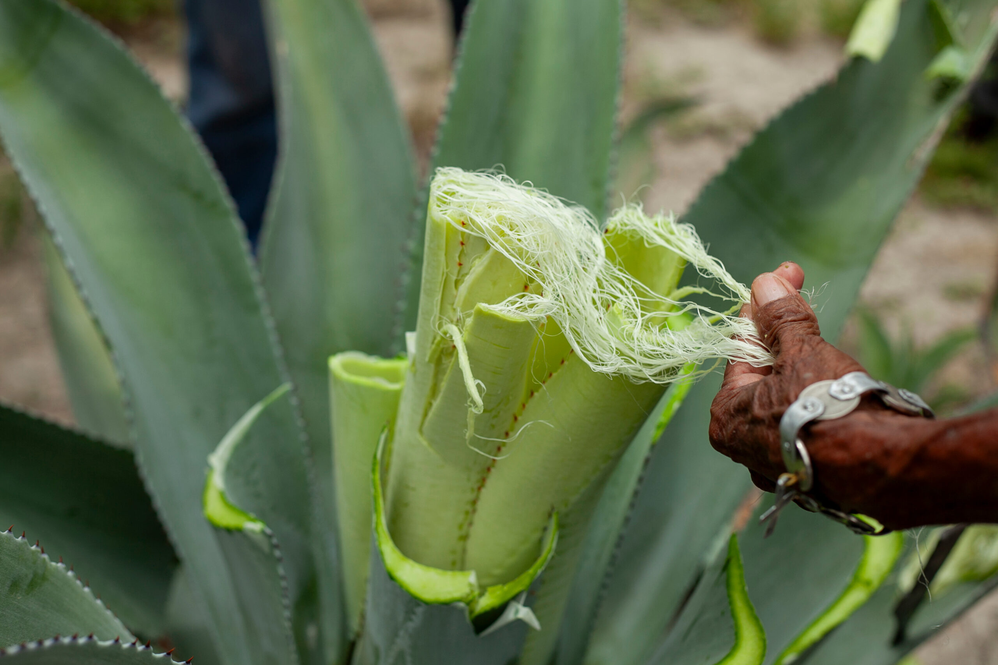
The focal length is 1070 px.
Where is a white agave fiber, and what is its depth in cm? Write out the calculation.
Position in the image: (598, 278)
Edges: (433, 186), (772, 363)
Apparent size = √((772 - 433)² + (363 - 186)²) = 382 px
Physical size ≈ 22.9 cm
Distance from the camera = focal length × physical size / apparent size = 1070 × 22.9 / 382 = 64.1 cm
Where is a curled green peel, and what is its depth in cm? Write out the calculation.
Position in the image: (449, 580)
Edges: (375, 534), (521, 592)
Apparent size = √((521 - 375)² + (592 - 534)²) = 157 px
Physical size ≈ 10.1 cm
Distance from the camera = focal length × physical size / apparent size = 1070 × 10.1 / 157 = 68.8 cm
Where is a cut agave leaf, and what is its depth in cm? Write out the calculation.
Position in the image: (355, 455)
Edges: (351, 631), (363, 354)
Apparent size = √((363 - 351)² + (631 - 354)²) = 277 px
Physical size ≈ 20.7 cm
Distance from the camera = focal length × physical size / apparent size = 1070 × 20.7 / 277 = 80.0 cm
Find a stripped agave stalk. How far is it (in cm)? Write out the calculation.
Position in the image: (518, 383)
Edges: (354, 623), (638, 208)
Apparent size = √((638 - 354)² + (623 - 208)²) = 503 px
Physical size ≈ 32.1 cm
Distance from the camera = focal length × physical size / apparent size = 1070 × 32.1 / 503 = 68.3 cm
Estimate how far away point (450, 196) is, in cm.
65.2
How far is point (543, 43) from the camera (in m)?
0.985
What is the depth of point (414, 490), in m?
0.743
